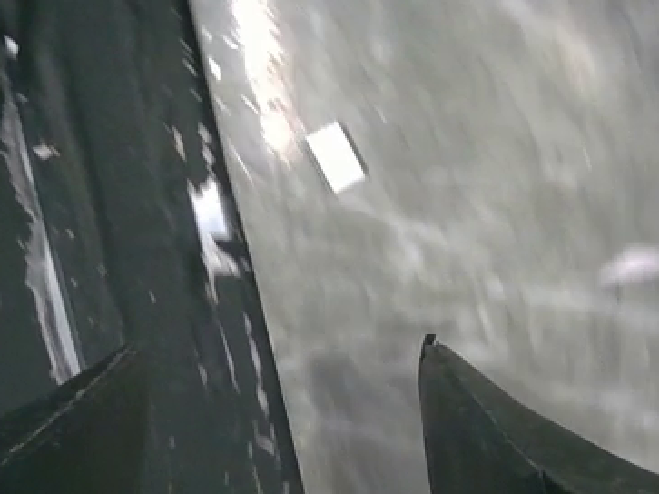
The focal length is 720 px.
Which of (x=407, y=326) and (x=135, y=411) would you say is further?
(x=407, y=326)

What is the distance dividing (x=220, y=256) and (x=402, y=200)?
0.060m

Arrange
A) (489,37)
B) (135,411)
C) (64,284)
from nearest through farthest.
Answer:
(135,411)
(489,37)
(64,284)

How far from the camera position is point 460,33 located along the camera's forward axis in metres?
0.212

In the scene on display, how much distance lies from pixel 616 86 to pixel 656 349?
0.078 metres

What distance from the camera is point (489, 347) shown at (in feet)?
0.719

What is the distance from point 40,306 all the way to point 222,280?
63 millimetres

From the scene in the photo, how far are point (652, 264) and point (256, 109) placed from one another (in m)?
0.127

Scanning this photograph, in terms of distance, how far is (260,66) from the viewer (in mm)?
222

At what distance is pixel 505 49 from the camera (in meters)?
0.210

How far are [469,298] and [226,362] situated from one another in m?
0.080

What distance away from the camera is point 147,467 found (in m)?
0.238

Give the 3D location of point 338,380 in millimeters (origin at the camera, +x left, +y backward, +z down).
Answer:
(-3, -227, 43)

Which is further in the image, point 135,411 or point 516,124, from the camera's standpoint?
point 516,124

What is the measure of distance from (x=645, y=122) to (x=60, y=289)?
0.618 feet

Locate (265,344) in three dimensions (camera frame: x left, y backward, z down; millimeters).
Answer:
(21, -230, 31)

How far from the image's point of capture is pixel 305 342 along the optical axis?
22.8cm

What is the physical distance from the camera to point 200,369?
23.2cm

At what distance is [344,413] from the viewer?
0.228 metres

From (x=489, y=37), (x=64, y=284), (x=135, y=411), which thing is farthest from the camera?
(x=64, y=284)

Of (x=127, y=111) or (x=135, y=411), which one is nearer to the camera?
(x=135, y=411)

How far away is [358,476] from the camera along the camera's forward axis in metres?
0.229

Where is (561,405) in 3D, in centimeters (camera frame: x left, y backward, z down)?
(-7.1, -21.7, 4.9)
